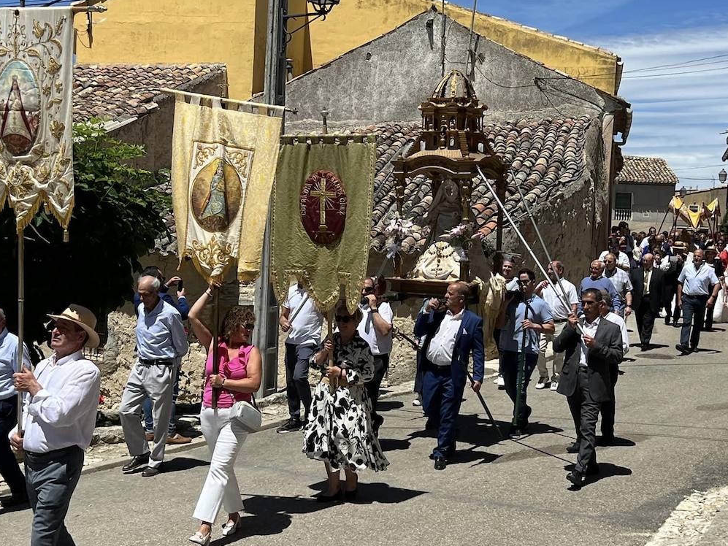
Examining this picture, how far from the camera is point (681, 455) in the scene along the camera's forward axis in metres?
9.61

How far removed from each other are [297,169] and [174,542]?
327 cm

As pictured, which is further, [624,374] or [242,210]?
[624,374]

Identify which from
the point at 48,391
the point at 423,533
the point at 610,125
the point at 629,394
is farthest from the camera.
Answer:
the point at 610,125

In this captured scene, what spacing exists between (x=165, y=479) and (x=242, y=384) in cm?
254

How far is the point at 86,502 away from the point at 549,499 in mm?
3886

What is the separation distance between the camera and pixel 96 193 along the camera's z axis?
1159 centimetres

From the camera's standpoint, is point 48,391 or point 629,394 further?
point 629,394

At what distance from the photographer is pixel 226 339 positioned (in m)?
7.44

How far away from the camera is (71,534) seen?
7.38m

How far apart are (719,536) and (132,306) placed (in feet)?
38.0

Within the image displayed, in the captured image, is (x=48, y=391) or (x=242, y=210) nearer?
(x=48, y=391)

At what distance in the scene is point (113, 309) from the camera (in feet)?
41.0

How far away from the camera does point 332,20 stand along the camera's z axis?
2638 centimetres

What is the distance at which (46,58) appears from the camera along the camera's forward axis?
23.5 feet

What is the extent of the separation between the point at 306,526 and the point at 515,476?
234cm

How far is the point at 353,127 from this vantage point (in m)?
22.5

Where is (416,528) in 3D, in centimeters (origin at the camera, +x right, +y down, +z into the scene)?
(39, 189, 736)

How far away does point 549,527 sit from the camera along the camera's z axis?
7332mm

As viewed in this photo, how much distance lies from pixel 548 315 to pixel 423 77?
11.2m

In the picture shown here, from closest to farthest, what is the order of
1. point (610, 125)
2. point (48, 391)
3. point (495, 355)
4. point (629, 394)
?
point (48, 391), point (629, 394), point (495, 355), point (610, 125)

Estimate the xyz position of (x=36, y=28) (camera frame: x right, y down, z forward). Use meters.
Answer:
(-2.34, -1.75, 7.15)

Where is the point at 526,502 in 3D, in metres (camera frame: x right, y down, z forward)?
(1.32, 1.87, 8.06)
